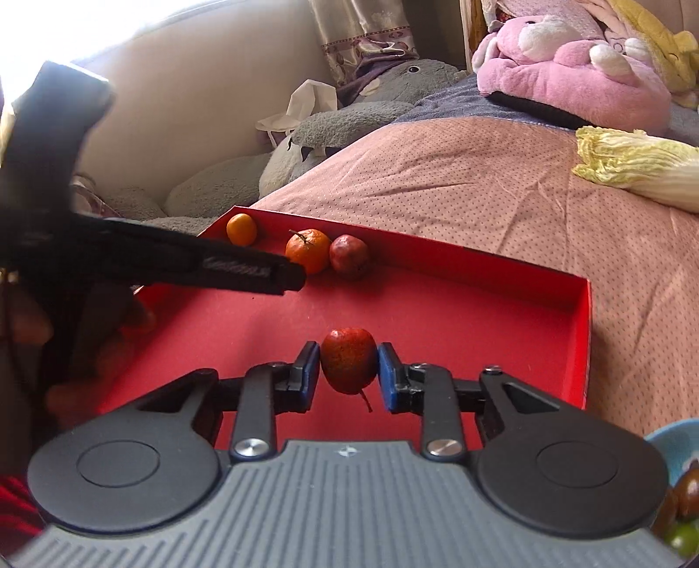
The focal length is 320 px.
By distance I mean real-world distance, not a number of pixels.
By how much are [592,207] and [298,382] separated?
32.5cm

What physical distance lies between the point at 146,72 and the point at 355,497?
126.2 cm

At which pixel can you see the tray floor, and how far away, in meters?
(480, 314), 0.213 meters

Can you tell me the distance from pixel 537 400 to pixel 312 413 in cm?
14.5

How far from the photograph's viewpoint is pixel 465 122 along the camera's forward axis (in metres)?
0.425

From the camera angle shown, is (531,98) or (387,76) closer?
(531,98)

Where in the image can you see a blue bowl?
(673,441)

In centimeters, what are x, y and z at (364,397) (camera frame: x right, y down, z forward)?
(0.9, 7.4, 18.6)

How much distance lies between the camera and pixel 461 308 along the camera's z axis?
220mm

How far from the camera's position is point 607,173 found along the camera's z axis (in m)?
0.274

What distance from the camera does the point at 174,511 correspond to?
3.5 centimetres

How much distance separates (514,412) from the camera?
66mm

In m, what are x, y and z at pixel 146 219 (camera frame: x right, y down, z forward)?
(-0.591, -0.160, 0.812)

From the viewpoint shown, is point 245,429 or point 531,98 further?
point 531,98

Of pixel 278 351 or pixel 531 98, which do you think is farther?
pixel 531 98

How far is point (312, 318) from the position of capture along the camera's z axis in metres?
0.241

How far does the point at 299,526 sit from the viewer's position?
0.121 feet

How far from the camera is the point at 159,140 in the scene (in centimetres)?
93.1

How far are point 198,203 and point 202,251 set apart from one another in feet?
3.022
